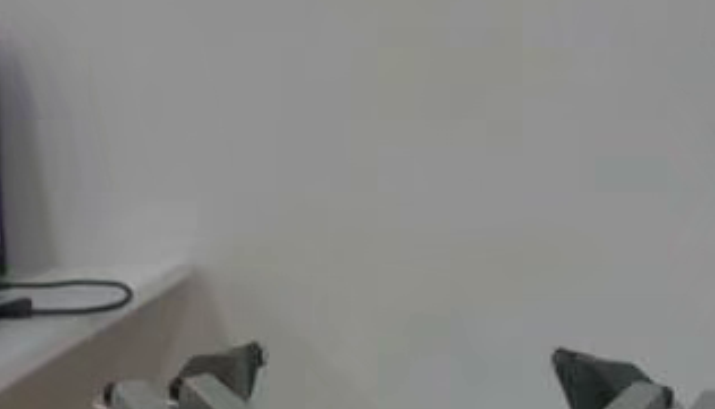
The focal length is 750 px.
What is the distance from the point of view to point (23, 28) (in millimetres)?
733

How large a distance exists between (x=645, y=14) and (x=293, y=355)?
0.448 metres

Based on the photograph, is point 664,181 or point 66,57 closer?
point 664,181

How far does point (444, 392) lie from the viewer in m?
0.700

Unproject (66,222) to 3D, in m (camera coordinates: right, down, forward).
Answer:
(-0.287, 0.017, 0.747)

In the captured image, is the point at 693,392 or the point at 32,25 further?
the point at 32,25

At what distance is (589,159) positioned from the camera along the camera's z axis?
2.138 feet

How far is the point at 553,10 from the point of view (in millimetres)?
643

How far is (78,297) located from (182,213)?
0.150m

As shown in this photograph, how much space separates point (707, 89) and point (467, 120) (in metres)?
0.208

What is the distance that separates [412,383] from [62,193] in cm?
39.0

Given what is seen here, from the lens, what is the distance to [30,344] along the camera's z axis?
49.5 cm

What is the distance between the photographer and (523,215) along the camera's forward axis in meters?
0.667

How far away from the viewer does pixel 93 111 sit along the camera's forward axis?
0.729m

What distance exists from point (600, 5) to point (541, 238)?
8.31 inches

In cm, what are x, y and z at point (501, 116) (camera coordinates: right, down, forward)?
(12.9, -7.9, 66.1)

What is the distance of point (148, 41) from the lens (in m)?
0.712

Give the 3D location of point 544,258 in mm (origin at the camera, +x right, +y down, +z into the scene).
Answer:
(169, 49, 669)

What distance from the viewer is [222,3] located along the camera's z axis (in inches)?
27.34

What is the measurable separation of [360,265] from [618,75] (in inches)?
11.33

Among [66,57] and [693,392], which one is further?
[66,57]
